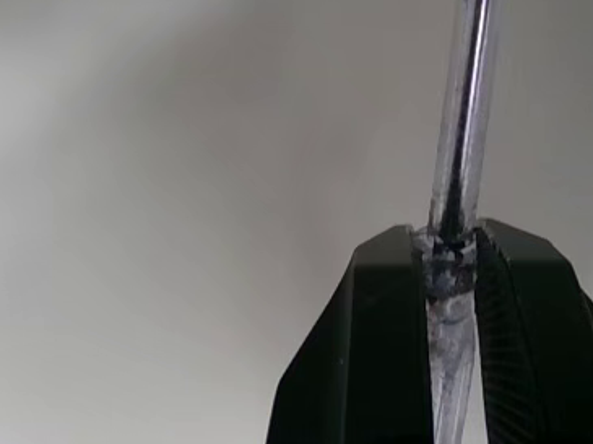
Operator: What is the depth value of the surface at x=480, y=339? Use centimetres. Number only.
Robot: 8.7
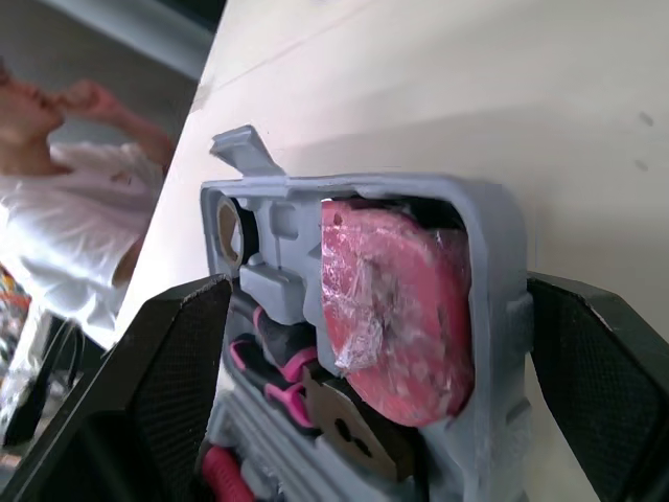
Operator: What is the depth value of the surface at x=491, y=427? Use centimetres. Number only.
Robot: 8.3
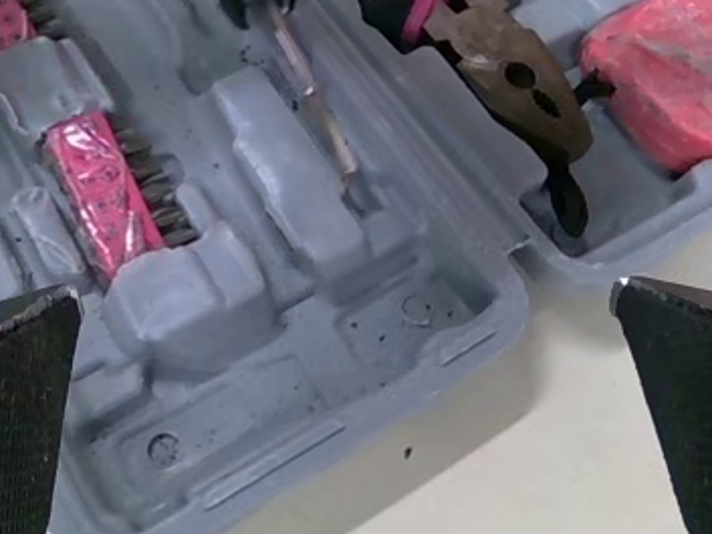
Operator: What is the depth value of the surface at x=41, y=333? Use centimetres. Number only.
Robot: 8.5
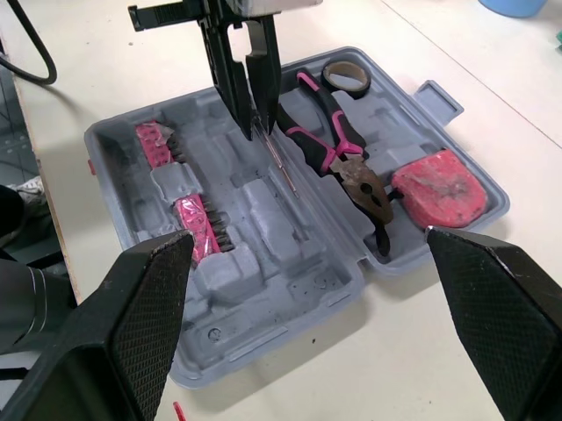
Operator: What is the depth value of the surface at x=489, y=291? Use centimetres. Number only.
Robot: 7.2
